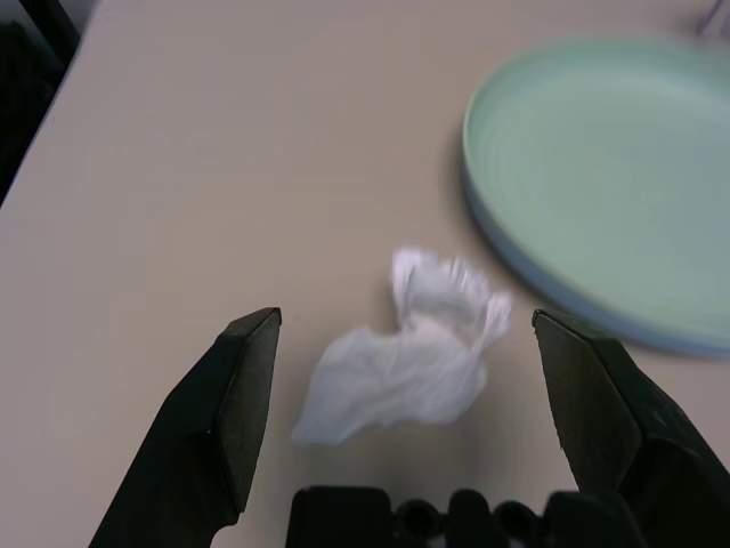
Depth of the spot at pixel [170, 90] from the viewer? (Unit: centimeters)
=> 29.7cm
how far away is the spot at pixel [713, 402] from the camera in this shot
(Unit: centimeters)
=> 17.5cm
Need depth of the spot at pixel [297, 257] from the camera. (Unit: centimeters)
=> 22.0cm
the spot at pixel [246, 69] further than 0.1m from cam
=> yes
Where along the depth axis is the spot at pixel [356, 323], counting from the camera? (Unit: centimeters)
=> 20.0cm
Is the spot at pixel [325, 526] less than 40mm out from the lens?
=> no
